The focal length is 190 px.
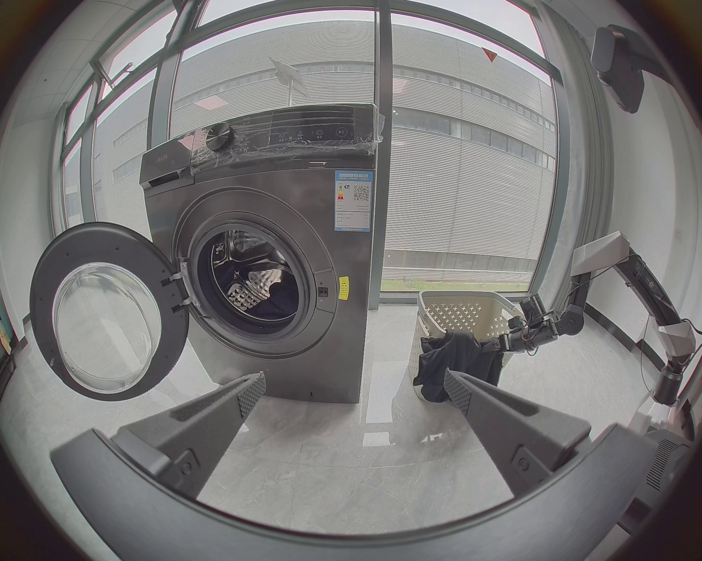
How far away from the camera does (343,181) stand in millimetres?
310

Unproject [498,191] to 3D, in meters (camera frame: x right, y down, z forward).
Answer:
(0.990, -0.596, 0.999)

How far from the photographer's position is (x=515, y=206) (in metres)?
1.037

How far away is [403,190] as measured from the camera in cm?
101.2

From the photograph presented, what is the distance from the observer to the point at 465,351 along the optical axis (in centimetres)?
43.4

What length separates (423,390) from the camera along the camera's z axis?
452 mm

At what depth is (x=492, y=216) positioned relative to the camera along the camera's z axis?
107.1cm

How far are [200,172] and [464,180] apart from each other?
4.211 feet

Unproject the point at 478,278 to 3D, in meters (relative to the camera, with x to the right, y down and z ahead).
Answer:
(0.958, -0.008, 1.268)

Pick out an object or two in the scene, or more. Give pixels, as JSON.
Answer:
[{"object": "drum", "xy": [248, 281]}]

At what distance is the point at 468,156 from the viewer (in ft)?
3.006

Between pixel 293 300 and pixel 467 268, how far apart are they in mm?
1214

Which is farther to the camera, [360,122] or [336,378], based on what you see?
[336,378]

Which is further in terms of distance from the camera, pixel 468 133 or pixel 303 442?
pixel 468 133

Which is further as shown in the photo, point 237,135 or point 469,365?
point 469,365

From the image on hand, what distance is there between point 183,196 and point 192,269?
182mm

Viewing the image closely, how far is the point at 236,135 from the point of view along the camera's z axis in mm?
268

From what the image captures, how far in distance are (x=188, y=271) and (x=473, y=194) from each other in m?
1.446
